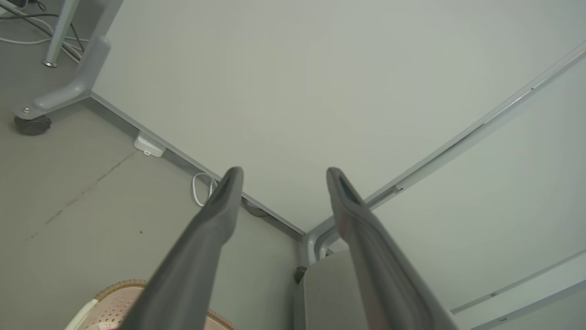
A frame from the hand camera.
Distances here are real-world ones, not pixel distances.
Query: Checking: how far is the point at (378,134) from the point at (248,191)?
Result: Roughly 19.9 inches
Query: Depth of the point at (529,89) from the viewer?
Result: Roughly 25.8 inches
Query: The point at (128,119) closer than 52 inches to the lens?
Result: Yes
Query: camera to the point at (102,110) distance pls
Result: Roughly 28.4 inches
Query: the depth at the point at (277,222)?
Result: Roughly 40.0 inches
